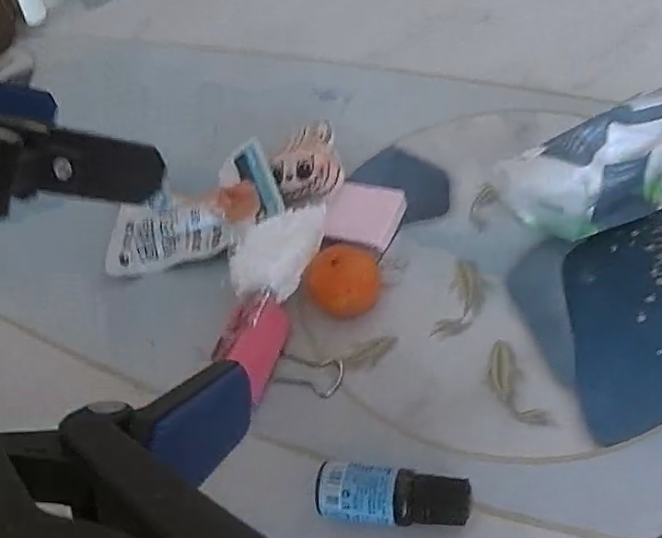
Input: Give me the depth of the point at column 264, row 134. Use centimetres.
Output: about 47.2 cm
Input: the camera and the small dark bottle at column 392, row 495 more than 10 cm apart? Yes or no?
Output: yes
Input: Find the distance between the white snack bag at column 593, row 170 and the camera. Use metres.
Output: about 0.312 m
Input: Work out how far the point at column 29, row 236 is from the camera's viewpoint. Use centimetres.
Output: about 45.1 cm
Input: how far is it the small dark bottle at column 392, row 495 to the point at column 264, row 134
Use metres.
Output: about 0.287 m
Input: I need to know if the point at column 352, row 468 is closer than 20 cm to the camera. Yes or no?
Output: no
